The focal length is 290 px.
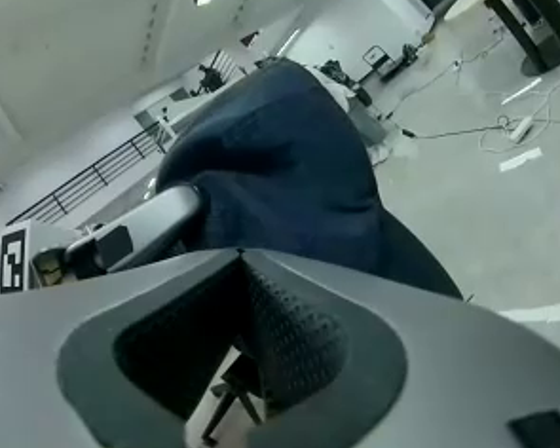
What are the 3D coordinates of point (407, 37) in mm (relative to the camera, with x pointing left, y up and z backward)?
(-2177, 2822, -3791)

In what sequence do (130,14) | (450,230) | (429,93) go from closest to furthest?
(450,230)
(130,14)
(429,93)

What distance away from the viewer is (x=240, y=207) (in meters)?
0.175

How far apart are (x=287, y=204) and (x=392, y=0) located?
5279 mm

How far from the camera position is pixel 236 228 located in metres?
0.177

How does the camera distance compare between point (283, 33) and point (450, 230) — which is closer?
point (450, 230)

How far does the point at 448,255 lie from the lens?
1487mm

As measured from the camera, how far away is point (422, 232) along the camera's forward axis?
1.769 m

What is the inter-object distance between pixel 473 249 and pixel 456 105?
67.33 inches

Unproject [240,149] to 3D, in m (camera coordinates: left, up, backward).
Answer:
(0.023, 0.043, -0.166)

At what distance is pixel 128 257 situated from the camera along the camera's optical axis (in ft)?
0.573

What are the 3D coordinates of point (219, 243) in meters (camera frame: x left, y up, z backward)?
(0.037, -0.013, -0.181)

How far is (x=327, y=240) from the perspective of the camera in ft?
0.549

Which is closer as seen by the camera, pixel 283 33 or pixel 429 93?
pixel 429 93

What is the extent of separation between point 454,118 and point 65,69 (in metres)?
3.741

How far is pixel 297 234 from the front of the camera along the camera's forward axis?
168 mm

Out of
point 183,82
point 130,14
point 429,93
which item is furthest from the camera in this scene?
point 183,82

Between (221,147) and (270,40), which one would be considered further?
(270,40)

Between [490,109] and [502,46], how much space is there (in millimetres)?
1154

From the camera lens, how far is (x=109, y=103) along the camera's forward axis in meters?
3.018

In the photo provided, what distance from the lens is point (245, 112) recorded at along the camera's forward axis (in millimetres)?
162

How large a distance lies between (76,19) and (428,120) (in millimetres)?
3501

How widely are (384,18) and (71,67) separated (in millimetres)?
4590
